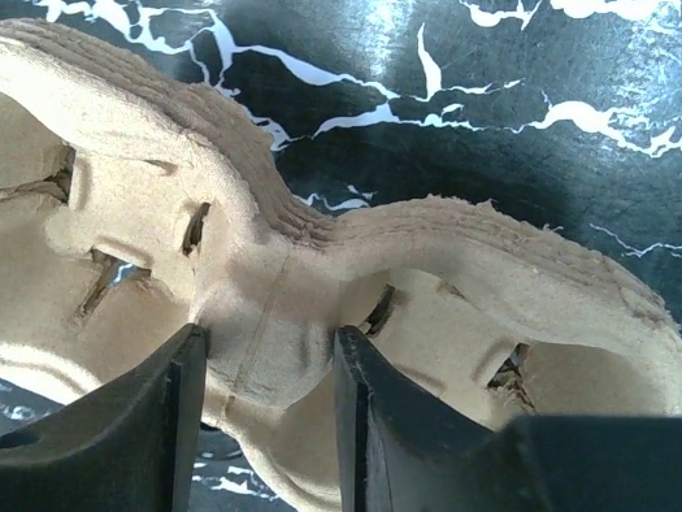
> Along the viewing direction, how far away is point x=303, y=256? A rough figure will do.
Approximately 5 inches
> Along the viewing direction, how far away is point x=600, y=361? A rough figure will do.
Approximately 6 inches
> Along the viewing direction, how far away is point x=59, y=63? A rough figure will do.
Approximately 5 inches
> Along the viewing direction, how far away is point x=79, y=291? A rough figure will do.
Approximately 7 inches
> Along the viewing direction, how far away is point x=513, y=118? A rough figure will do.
Approximately 8 inches
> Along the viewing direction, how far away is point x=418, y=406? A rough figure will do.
Approximately 4 inches
